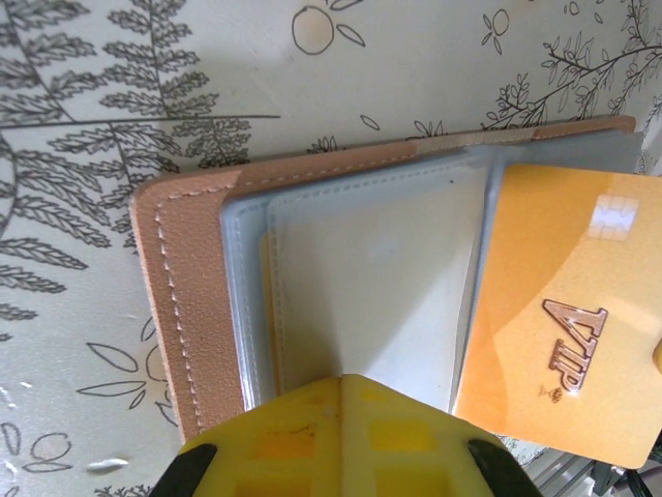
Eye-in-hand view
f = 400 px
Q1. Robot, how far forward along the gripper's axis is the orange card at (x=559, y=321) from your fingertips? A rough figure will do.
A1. 1 in.

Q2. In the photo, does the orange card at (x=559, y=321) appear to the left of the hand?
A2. Nope.

